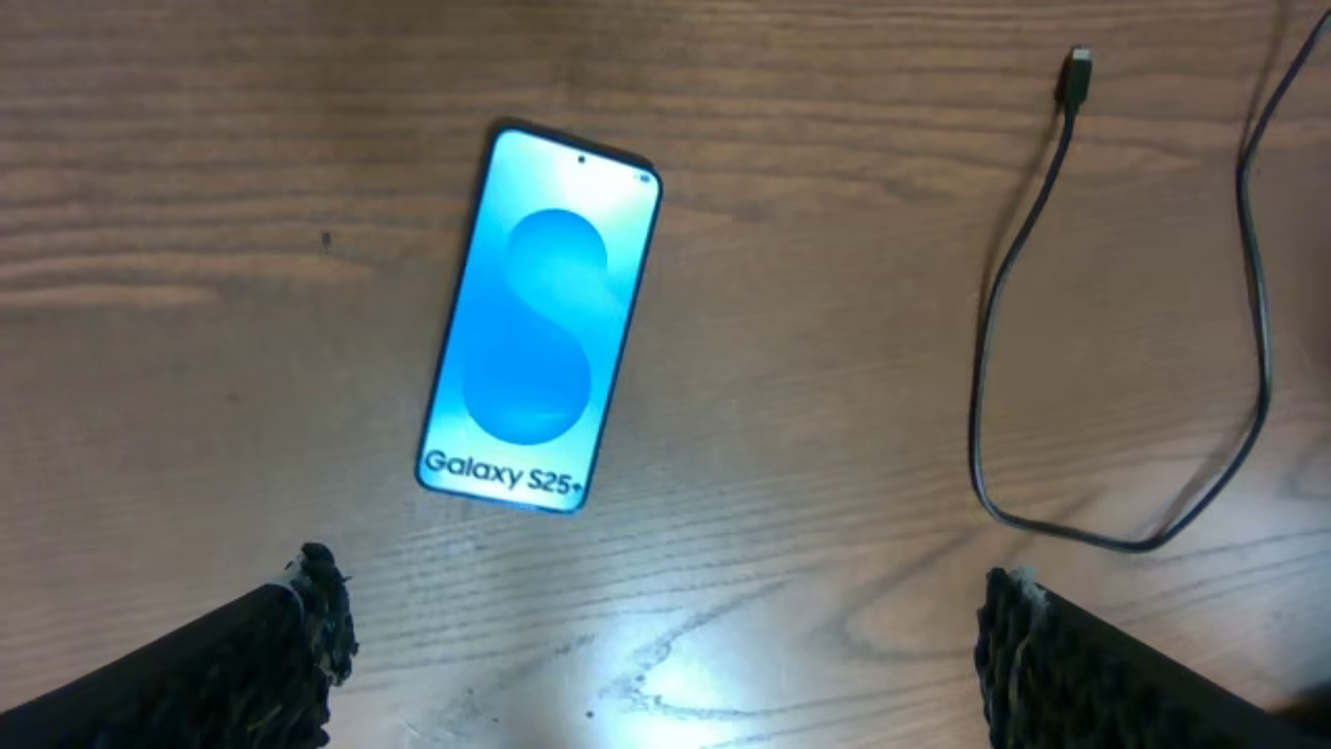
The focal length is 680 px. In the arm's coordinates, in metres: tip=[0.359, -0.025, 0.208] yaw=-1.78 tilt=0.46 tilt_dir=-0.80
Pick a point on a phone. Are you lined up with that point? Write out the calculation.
Phone: at (570, 190)
Where the gripper would land: (542, 415)
Offset right in the picture: about 0.012 m
Offset up in the picture: about 0.097 m
Picture right, in the arm's axes = (cos(yaw), sin(yaw)) = (cos(-1.78), sin(-1.78)) = (-0.208, -0.978)
Picture up, in the arm's axes = (-sin(yaw), cos(yaw)) = (0.978, -0.208)
Move = offset right * picture right + offset up * picture up = 0.012 * (-0.208, -0.978) + 0.097 * (0.978, -0.208) = (0.092, -0.032) m
New position = tip + move = (0.359, -0.025) + (0.092, -0.032) = (0.451, -0.057) m
Distance to move = sqrt(0.092^2 + (-0.032)^2) = 0.097 m
Lined up (within 0.02 m)? 0.097 >= 0.02, so no
